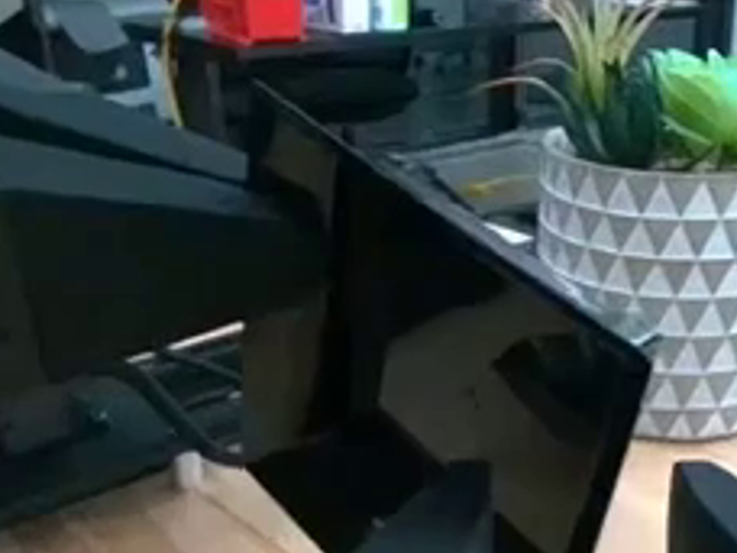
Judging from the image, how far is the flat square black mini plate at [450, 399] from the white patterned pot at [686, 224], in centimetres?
I'd say 34.1 cm.

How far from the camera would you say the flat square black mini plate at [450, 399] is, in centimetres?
Close to 11.5 cm.

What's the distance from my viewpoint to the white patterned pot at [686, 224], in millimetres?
Depth: 431 mm.

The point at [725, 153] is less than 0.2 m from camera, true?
No.

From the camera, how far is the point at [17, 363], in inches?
Roughly 5.3 in from the viewpoint.

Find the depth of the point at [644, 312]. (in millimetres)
I'd say 448 mm.

